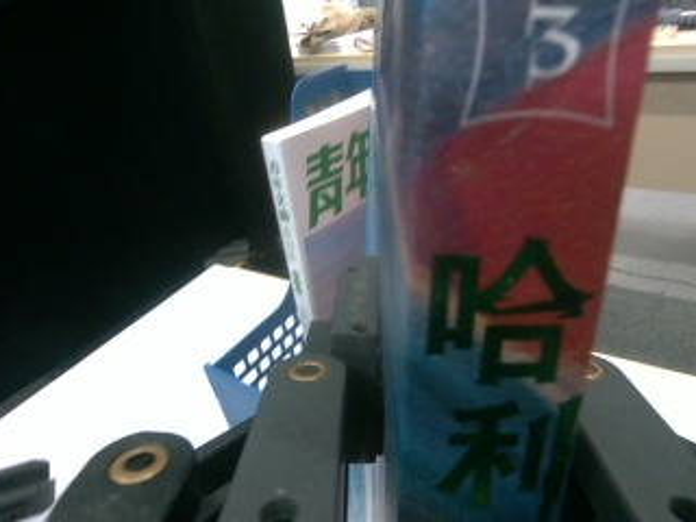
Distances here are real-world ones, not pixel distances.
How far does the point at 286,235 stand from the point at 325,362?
10.70 inches

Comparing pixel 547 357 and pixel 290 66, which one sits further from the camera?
pixel 290 66

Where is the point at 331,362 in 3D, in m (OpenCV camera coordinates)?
(-0.002, 0.016, 0.075)

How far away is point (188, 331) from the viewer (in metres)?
0.590

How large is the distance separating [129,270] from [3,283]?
33.6 centimetres

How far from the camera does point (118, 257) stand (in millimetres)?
1451

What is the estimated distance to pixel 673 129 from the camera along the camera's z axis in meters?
1.277

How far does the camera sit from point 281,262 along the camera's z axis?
186.7 centimetres

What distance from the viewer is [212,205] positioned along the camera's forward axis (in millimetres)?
1683

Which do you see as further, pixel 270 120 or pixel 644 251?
pixel 644 251

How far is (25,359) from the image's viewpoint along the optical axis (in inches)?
51.71

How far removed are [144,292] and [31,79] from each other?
2.219ft

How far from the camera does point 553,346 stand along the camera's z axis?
4.7 cm

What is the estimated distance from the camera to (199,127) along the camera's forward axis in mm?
1569

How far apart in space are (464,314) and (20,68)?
1399 millimetres

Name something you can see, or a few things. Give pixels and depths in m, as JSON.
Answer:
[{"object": "white book", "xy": [333, 205], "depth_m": 0.358}]

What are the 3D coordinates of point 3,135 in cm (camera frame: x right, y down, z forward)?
(-79.3, -28.9, 112.9)

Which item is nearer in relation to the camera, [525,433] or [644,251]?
[525,433]
